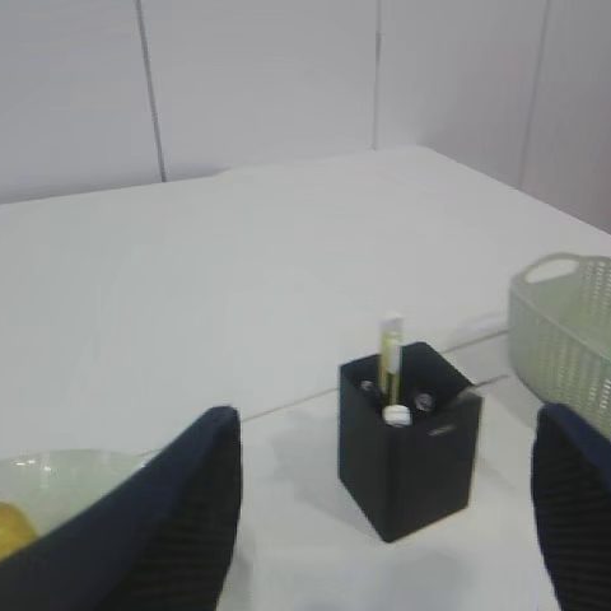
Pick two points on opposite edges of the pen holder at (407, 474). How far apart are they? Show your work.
Actual size ≈ 12.8 cm
Edge pixels: (410, 345), (410, 532)
Size in pixels = 532 - 345 = 187 px
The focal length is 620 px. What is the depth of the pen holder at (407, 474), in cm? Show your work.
Distance = focal length · actual size / size in pixels = 620 · 12.8 / 187 = 42.4 cm
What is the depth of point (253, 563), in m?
0.409
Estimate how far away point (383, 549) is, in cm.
42.3
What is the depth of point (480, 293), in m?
0.738
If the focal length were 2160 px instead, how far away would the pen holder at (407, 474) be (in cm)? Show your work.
Distance = focal length · actual size / size in pixels = 2160 · 12.8 / 187 = 147.9 cm
